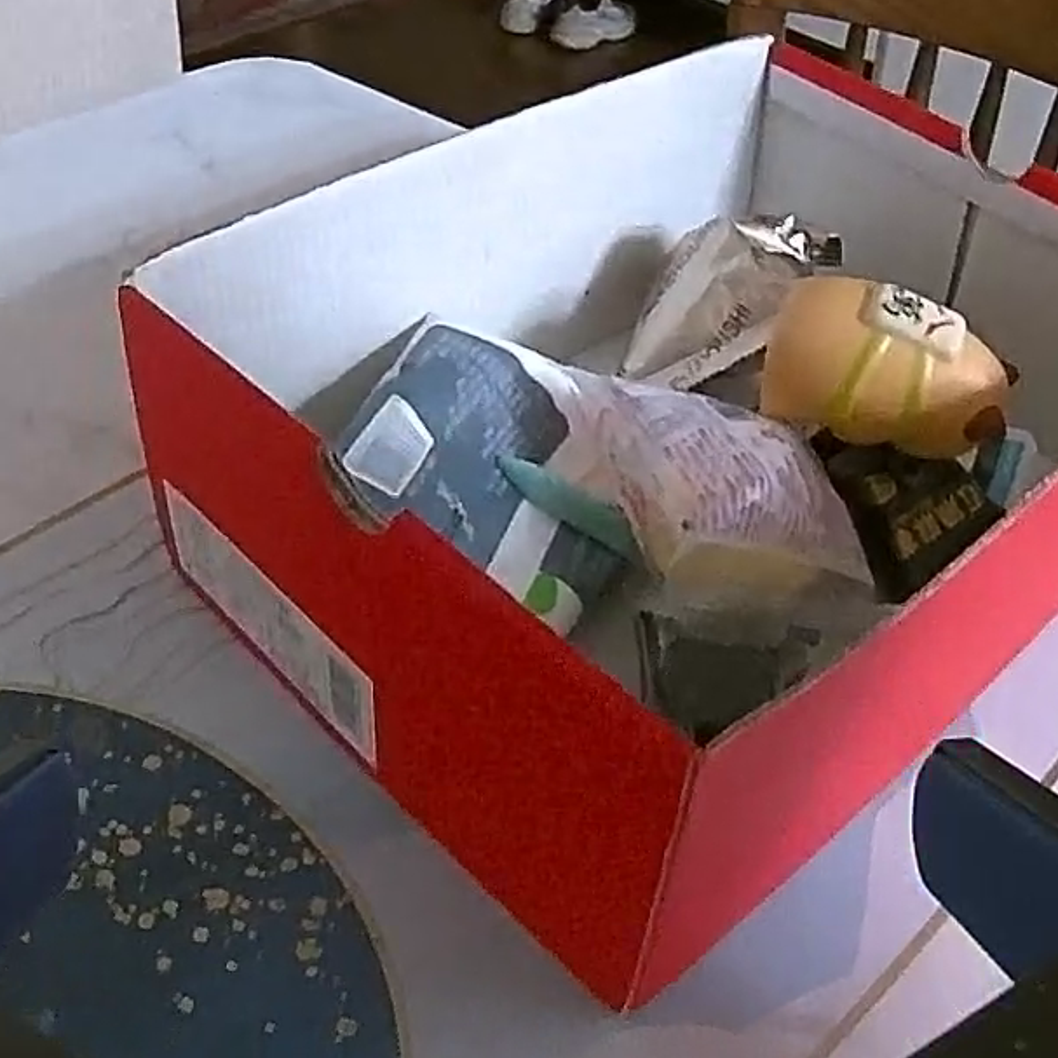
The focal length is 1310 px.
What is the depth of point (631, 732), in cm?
23.7
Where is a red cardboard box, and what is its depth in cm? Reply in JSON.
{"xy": [440, 677], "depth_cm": 29.0}
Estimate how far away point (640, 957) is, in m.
0.275
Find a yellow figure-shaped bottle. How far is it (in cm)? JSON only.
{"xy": [879, 363], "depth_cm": 36.7}
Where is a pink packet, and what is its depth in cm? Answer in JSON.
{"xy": [713, 485], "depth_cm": 35.5}
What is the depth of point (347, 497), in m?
0.295
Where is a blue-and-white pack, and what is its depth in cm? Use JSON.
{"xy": [457, 433], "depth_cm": 38.6}
